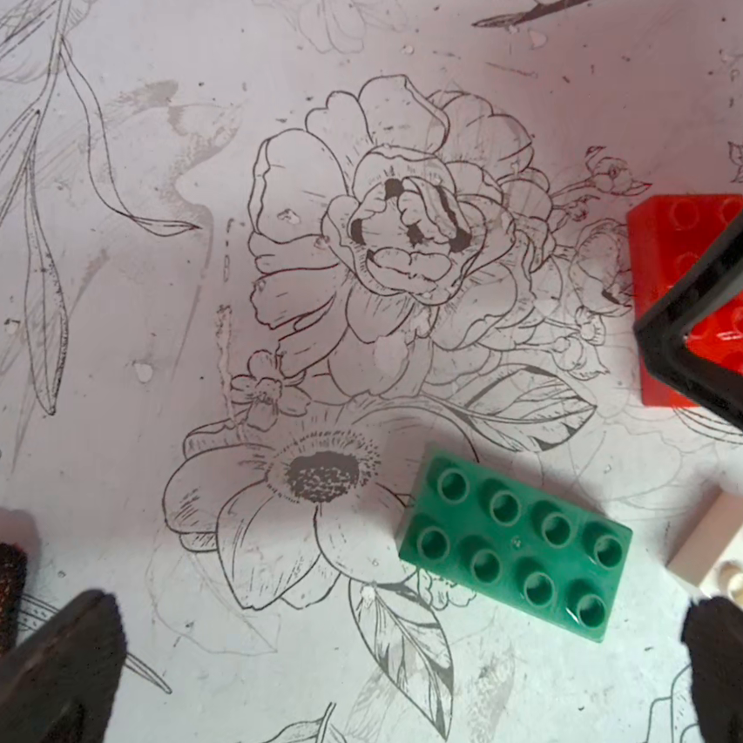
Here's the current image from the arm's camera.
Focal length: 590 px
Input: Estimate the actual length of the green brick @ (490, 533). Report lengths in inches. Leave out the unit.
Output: 2.5
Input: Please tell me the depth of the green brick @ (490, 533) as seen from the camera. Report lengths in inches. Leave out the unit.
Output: 6.8
